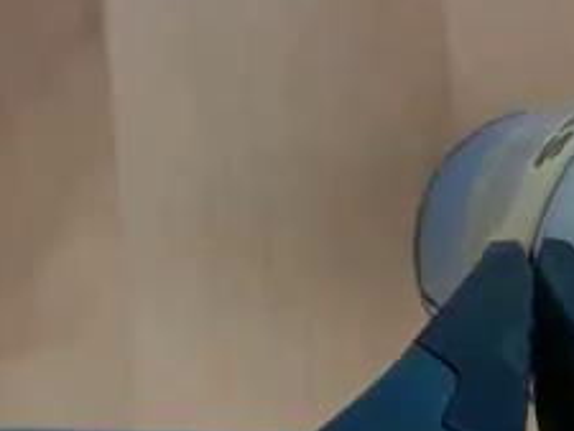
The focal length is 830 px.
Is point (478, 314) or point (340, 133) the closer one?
point (478, 314)

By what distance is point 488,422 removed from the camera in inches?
2.39

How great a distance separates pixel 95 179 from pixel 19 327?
4.4 centimetres

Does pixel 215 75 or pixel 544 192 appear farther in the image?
pixel 215 75

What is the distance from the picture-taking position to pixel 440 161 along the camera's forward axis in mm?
228

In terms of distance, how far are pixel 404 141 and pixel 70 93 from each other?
0.091 metres

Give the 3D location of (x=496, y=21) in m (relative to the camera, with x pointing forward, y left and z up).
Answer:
(0.225, -0.059, 0.055)

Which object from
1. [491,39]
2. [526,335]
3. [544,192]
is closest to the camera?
[526,335]

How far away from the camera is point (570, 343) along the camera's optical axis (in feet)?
0.257

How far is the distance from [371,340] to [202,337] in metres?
0.045

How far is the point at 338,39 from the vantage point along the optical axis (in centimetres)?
22.8

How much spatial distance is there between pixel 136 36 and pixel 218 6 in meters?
0.023

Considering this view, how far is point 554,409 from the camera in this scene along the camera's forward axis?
8.6 cm

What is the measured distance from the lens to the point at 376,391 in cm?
6.7

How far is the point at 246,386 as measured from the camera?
0.236m

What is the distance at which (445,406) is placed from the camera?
63mm

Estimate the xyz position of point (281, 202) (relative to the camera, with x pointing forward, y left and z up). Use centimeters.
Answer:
(23.2, 0.1, 0.4)

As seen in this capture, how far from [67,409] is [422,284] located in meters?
0.100

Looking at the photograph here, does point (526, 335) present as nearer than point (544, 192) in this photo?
Yes

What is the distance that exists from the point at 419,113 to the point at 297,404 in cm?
8.7

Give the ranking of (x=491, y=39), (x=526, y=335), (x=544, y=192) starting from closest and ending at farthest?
(x=526, y=335), (x=544, y=192), (x=491, y=39)

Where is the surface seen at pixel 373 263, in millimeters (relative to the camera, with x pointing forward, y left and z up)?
(232, -25, -13)

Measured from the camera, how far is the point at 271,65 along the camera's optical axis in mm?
230
